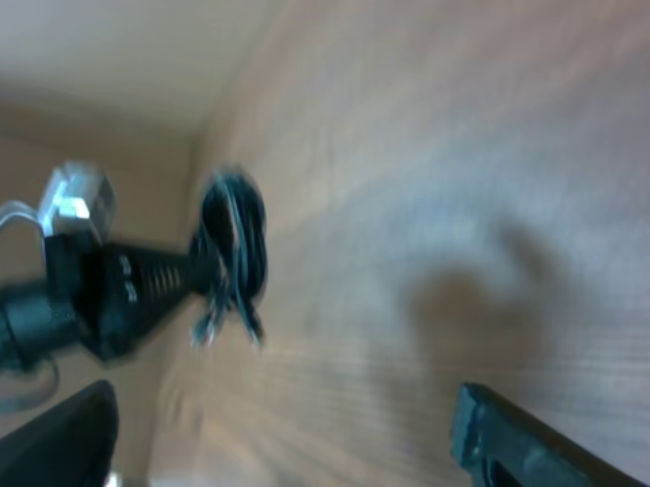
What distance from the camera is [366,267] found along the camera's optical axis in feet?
1.19

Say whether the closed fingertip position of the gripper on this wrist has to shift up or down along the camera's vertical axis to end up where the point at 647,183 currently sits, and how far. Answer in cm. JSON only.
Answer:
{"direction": "up", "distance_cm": 6.1}

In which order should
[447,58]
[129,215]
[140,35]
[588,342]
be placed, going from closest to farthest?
[588,342] < [447,58] < [140,35] < [129,215]

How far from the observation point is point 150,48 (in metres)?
0.78

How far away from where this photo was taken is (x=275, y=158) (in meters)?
0.57

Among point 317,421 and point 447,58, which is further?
point 317,421

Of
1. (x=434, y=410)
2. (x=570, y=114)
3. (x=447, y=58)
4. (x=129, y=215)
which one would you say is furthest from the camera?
(x=129, y=215)

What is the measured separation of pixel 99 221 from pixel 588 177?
0.31 metres

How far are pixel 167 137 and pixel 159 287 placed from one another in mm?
848

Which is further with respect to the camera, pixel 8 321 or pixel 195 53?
pixel 195 53

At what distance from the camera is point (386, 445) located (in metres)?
0.31

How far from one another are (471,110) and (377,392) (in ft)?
0.68

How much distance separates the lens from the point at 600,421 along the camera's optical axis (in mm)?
198

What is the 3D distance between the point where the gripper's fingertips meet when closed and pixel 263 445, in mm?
414

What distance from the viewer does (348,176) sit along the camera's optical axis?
409mm

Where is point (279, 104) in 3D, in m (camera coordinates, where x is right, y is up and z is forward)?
(-0.063, 0.188, 0.592)

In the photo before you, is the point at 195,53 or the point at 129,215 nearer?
the point at 195,53

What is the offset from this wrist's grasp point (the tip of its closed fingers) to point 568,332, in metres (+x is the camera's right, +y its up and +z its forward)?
(0.122, -0.007, 0.122)

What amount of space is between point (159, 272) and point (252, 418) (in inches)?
11.07

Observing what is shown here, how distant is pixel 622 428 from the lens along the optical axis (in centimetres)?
19.1

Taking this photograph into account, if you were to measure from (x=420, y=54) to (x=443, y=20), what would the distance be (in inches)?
1.10

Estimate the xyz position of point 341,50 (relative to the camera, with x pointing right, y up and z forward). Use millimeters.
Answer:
(17, 205, 467)

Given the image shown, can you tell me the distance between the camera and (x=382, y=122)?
379 millimetres

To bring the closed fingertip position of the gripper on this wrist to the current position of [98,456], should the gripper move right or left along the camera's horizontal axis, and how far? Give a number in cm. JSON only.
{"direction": "left", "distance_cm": 3.6}

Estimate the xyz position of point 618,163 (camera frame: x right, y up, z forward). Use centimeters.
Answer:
(13.4, 3.7, 21.1)

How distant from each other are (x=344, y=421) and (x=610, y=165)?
0.831 ft

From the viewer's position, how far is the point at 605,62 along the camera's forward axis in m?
0.22
